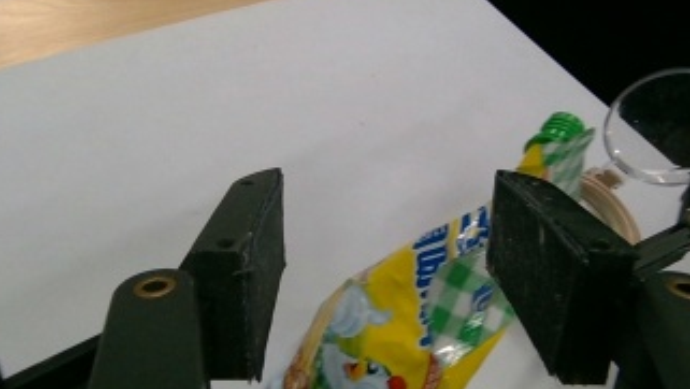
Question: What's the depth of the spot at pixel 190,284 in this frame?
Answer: Around 7.2 cm

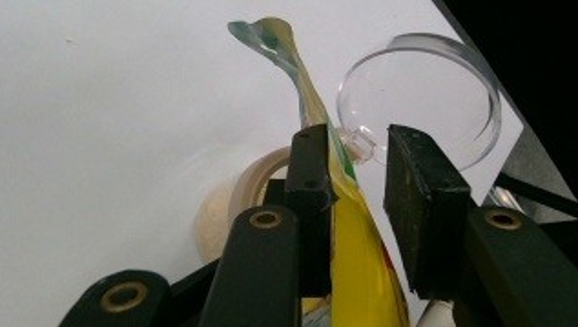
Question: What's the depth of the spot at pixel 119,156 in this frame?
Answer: Around 26.7 cm

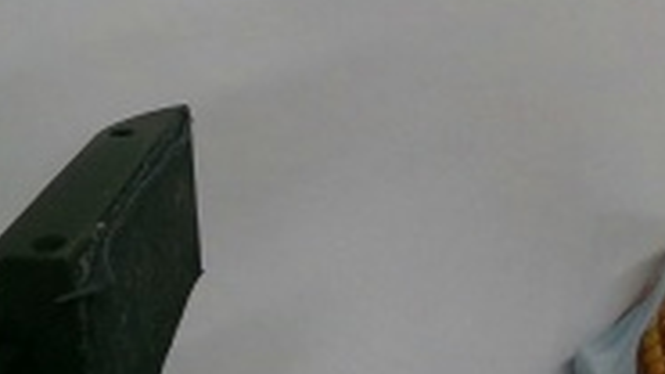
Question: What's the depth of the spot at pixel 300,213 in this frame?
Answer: Around 18.9 cm

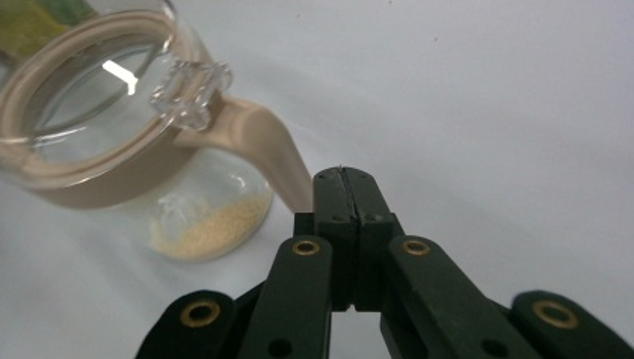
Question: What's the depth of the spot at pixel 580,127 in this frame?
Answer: Around 17.1 cm

